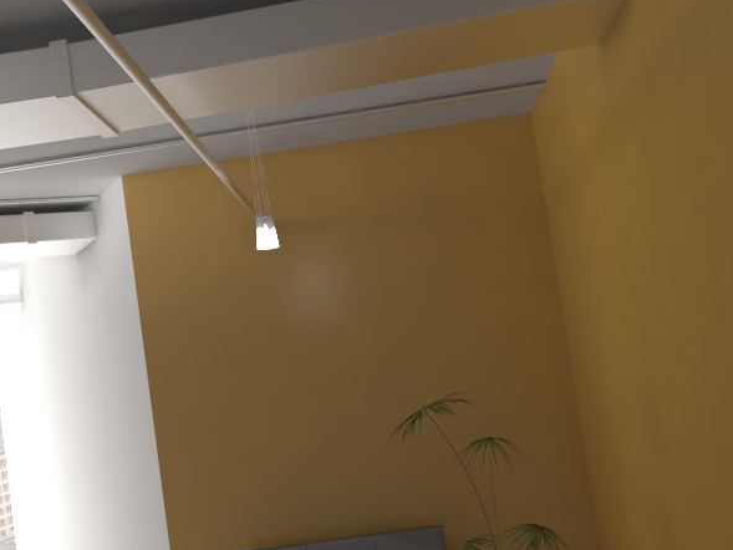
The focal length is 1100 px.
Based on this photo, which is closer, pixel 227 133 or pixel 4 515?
pixel 227 133

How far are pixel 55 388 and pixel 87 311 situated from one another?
87.9 inches

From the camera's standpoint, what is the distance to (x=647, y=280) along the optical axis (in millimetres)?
6934

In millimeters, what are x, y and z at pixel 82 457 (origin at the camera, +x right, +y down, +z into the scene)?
(-3427, 2202, 13174)

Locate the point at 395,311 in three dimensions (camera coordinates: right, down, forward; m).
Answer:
(0.27, 0.35, 10.60)

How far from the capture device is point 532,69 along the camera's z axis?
9.23 metres

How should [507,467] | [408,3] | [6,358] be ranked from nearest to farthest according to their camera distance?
1. [408,3]
2. [507,467]
3. [6,358]

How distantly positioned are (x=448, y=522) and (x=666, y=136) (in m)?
5.38

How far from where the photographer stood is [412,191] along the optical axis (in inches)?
422

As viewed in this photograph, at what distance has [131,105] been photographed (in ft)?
22.5

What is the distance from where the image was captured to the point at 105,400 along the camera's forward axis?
1205 cm

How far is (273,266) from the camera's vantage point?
10.7 m

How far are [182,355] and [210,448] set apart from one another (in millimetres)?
943

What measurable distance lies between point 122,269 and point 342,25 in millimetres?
5379

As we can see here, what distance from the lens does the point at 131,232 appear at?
10.8 meters

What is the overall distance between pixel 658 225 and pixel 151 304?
224 inches

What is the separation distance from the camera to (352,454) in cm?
1047

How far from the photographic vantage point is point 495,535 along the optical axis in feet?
34.0

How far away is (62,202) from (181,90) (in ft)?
17.5

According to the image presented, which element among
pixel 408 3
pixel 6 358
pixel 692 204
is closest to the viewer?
pixel 692 204

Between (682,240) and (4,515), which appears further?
(4,515)

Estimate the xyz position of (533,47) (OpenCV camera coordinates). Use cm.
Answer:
(107, -145, 716)

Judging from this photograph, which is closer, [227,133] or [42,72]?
[42,72]
